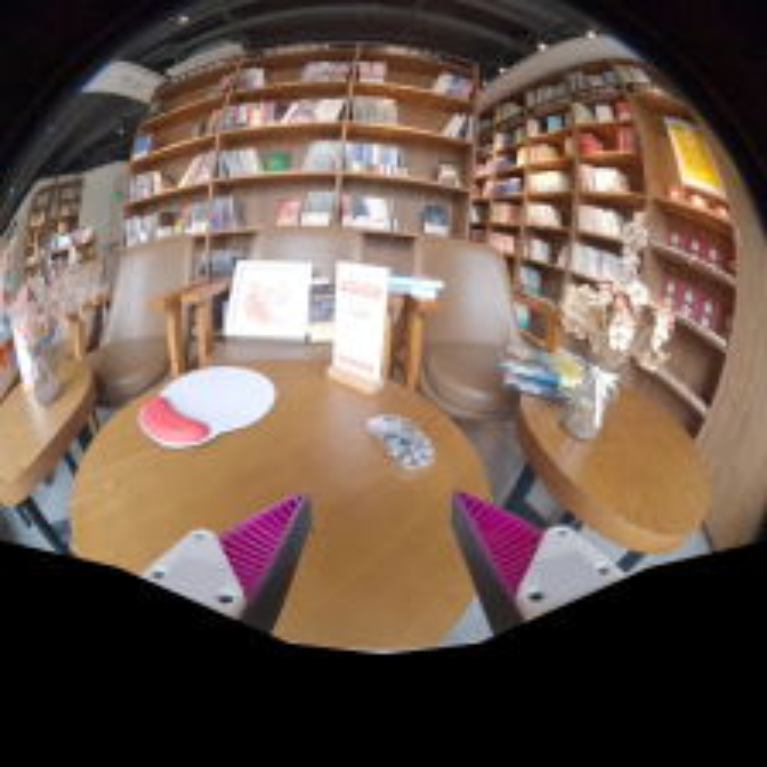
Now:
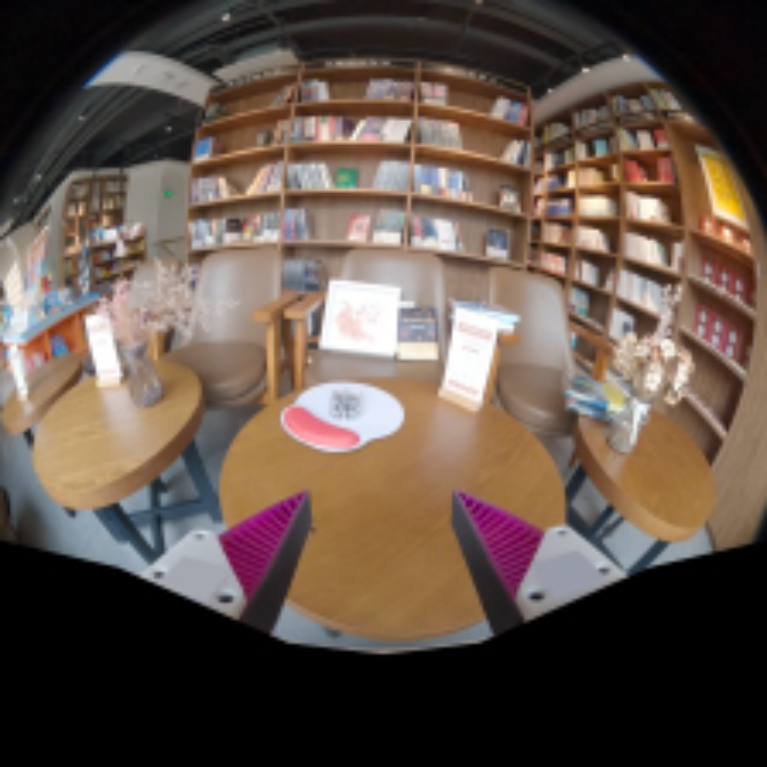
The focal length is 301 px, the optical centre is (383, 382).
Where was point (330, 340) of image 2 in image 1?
[237, 326]
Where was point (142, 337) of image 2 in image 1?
[37, 333]
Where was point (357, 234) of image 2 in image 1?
[287, 218]
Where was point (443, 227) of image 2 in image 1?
[376, 206]
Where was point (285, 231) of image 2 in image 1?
[213, 220]
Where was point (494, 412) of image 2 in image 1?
[398, 393]
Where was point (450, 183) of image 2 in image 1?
[383, 159]
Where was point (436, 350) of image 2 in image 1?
hidden
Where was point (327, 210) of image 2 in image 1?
[257, 197]
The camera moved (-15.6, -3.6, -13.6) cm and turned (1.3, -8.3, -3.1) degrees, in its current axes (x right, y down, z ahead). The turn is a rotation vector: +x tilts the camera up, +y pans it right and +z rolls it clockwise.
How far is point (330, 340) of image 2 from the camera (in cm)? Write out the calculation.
Match in image 1: (237, 326)
Lens distortion: too large to triangulate
Estimated depth ≈ 116.4 cm
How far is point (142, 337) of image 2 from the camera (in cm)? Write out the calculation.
Match in image 1: (37, 333)
Lens distortion: too large to triangulate
Estimated depth ≈ 48.1 cm
